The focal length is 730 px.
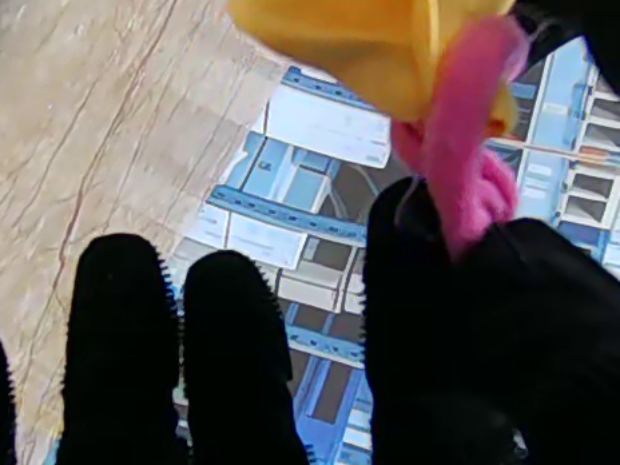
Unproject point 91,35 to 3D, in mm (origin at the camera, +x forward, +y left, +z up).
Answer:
(297, 90, 80)

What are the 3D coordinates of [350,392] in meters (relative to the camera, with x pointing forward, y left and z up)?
(0.483, -0.026, -0.107)

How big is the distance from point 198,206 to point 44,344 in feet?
0.697

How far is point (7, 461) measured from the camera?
0.110 meters

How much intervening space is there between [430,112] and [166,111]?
33.2 cm

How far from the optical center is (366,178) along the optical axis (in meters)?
0.605

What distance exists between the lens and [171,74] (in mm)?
401

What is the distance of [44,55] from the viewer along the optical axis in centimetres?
27.0

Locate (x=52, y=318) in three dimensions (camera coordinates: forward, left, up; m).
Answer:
(0.372, 0.135, -0.045)

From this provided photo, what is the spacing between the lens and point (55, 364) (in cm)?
39.9

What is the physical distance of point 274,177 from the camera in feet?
1.969

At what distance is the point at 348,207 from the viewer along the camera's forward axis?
584 millimetres

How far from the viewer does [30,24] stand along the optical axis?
0.835ft

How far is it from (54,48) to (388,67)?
20.2cm

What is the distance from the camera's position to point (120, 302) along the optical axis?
0.119 m
